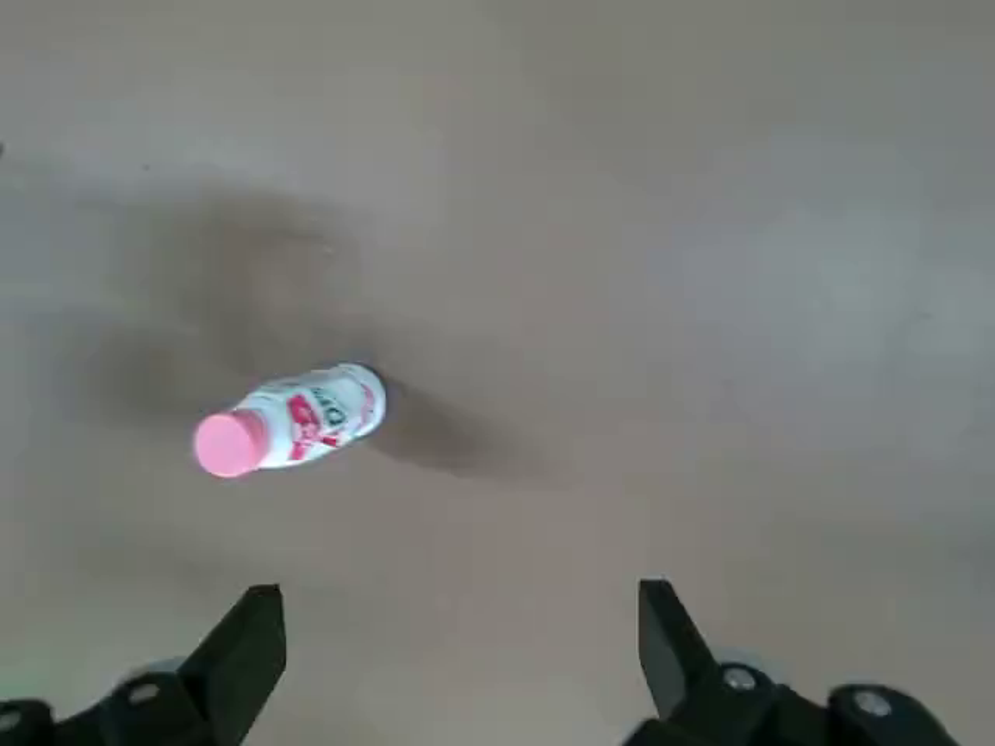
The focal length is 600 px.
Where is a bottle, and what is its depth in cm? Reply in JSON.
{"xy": [302, 418], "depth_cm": 39.8}
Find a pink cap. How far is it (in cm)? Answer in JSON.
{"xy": [229, 439], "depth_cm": 35.4}
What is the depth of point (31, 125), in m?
0.577
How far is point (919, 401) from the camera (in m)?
0.477
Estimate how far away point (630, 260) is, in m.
0.501
